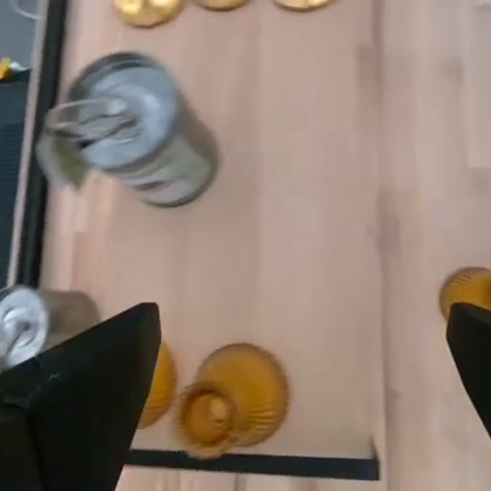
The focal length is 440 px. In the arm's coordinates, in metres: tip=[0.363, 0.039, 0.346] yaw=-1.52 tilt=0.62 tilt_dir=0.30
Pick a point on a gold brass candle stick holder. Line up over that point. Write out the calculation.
Gold brass candle stick holder: pixel (232, 407)
Spot straight below the gripper: (335, 349)
Gap right in the image: about -0.059 m
Gap up in the image: about -0.034 m
Image right, in the arm's axes = (cos(yaw), sin(yaw)) = (cos(-1.52), sin(-1.52)) = (0.051, -0.999)
Image up, in the arm's axes = (-sin(yaw), cos(yaw)) = (0.999, 0.051)
Move = gap right * image right + gap up * image up = -0.059 * (0.051, -0.999) + (-0.034) * (0.999, 0.051) = (-0.037, 0.057) m
New position = tip + move = (0.363, 0.039) + (-0.037, 0.057) = (0.326, 0.096) m
Distance to move = sqrt((-0.037)^2 + 0.057^2) = 0.068 m
Lined up before the move (within 0.02 m)? 0.068 >= 0.02, so no
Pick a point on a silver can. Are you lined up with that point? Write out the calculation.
Silver can: pixel (123, 130)
Spot straight below the gripper: (335, 349)
Gap right in the image: about -0.118 m
Gap up in the image: about 0.126 m
Image right, in the arm's axes = (cos(yaw), sin(yaw)) = (cos(-1.52), sin(-1.52)) = (0.051, -0.999)
Image up, in the arm's axes = (-sin(yaw), cos(yaw)) = (0.999, 0.051)
Move = gap right * image right + gap up * image up = -0.118 * (0.051, -0.999) + 0.126 * (0.999, 0.051) = (0.120, 0.124) m
New position = tip + move = (0.363, 0.039) + (0.120, 0.124) = (0.483, 0.163) m
Distance to move = sqrt(0.120^2 + 0.124^2) = 0.173 m
Lined up (within 0.02 m)? 0.173 >= 0.02, so no
